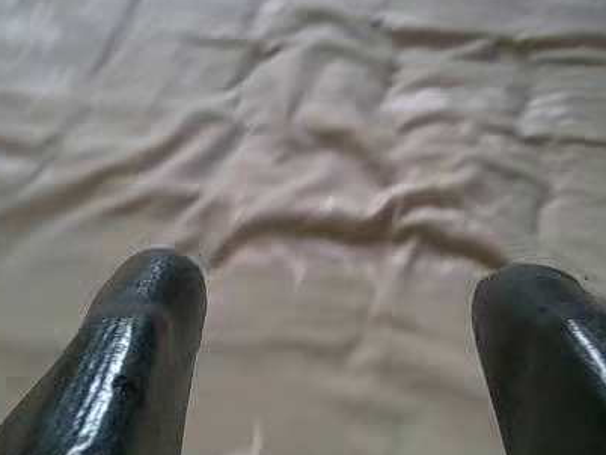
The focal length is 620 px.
camera depth of the spot at pixel (52, 65): 61.5 cm.
the spot at pixel (336, 163) range from camera: 54.4 cm.
sensor-to-spot at pixel (237, 142) distance: 55.6 cm.
straight-line distance the spot at pixel (52, 65) to the spot at pixel (237, 142): 22.0 cm.
lens-to-spot at pixel (523, 217) distance: 51.7 cm.
camera range to the spot at pixel (514, 249): 48.9 cm.
camera range to the spot at pixel (412, 401): 38.9 cm.
